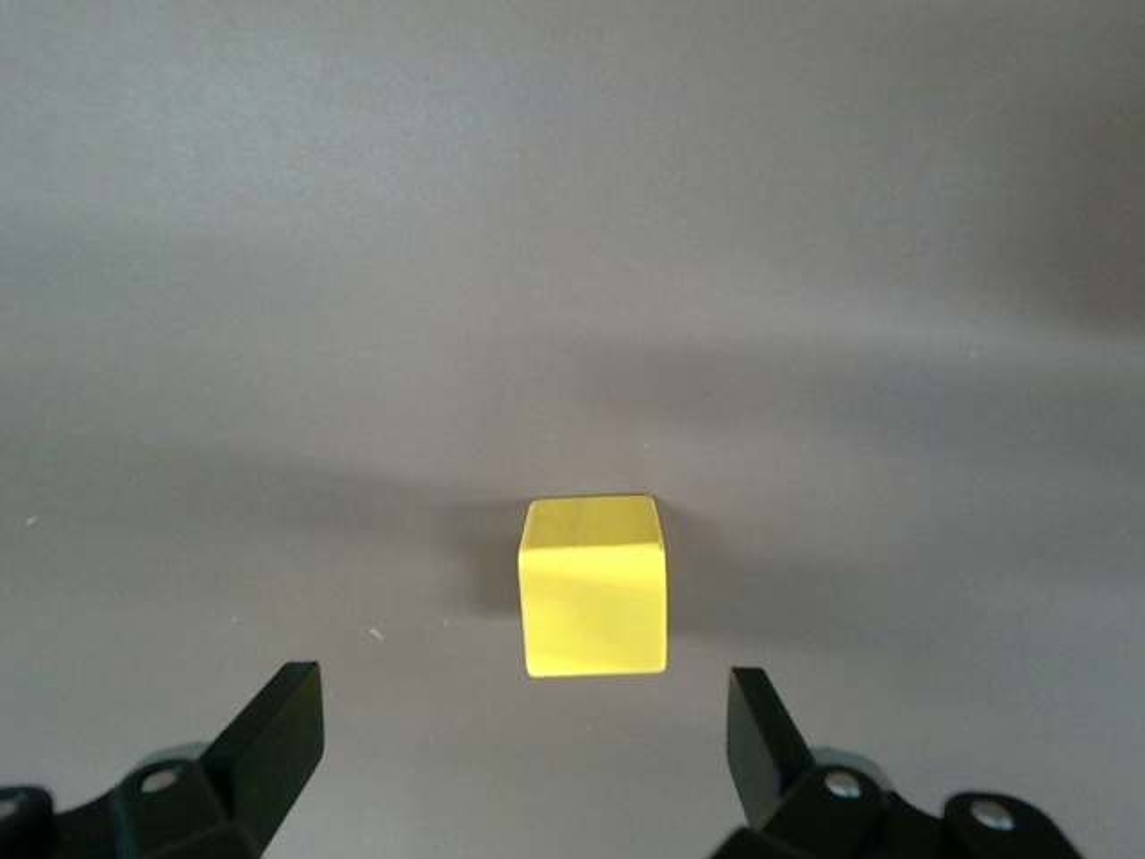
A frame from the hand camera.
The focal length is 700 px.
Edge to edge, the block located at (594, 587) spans 5.0 cm.
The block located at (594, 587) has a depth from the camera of 23.4 cm.
